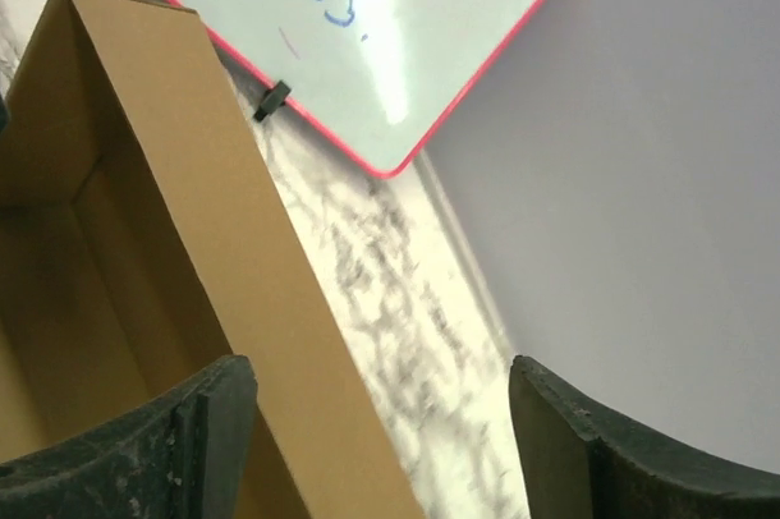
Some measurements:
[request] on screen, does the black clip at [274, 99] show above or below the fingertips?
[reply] above
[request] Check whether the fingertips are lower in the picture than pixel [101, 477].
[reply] no
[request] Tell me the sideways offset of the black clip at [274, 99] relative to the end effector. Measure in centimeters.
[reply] left by 10
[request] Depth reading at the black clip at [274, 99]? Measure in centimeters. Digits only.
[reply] 49
